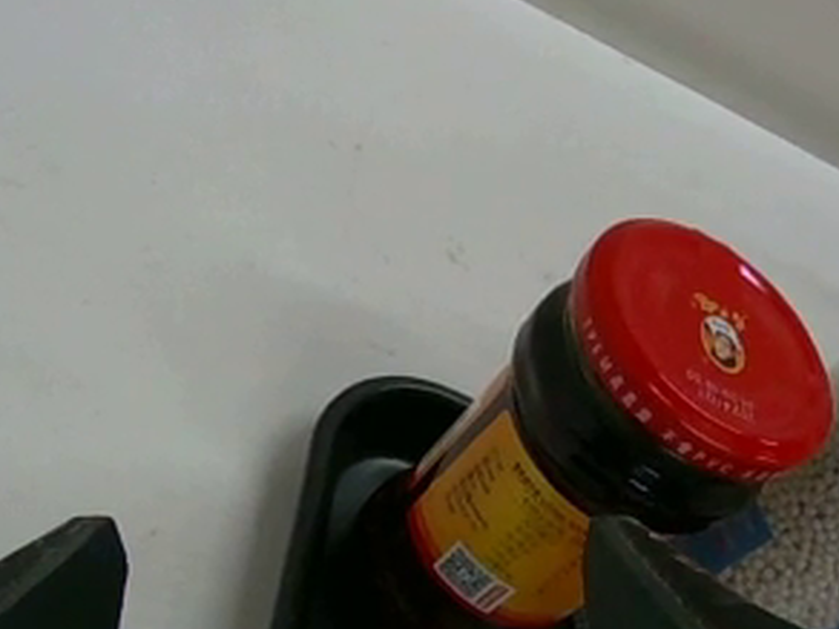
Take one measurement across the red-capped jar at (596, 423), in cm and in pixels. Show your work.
Real size ≈ 13.1 cm
Endpoints: (369, 587), (777, 293)
Size in the image = √((777 - 369)² + (587 - 293)²) = 503 px
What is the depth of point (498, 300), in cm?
43.2
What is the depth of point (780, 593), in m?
0.296
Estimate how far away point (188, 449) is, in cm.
32.9
